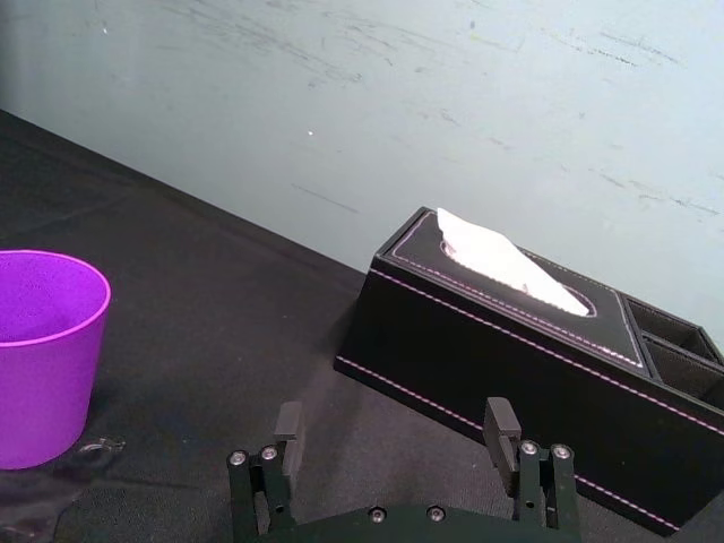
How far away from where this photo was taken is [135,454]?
0.218m

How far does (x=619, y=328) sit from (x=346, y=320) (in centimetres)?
19.9

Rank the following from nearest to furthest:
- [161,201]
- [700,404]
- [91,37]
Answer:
[700,404] < [161,201] < [91,37]

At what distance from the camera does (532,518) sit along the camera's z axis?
0.135 metres

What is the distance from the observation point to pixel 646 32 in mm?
499

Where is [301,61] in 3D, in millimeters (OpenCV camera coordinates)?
(-95, -316, 645)

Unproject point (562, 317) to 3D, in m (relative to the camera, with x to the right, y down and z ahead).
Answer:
(0.122, 0.024, 0.276)

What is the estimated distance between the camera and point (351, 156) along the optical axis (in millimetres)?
673

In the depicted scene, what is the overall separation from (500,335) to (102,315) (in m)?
0.204

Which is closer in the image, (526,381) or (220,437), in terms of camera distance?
(220,437)

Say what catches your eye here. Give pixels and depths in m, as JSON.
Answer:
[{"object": "purple cup", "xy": [41, 362], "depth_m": 0.166}]

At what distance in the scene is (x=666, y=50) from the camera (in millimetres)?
499

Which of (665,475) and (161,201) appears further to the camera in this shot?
(161,201)

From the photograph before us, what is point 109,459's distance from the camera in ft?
0.696

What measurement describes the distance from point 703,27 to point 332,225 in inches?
20.60

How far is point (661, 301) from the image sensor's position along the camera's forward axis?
60.1 centimetres

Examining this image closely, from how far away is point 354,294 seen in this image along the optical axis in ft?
1.336

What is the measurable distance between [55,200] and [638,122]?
63.0cm
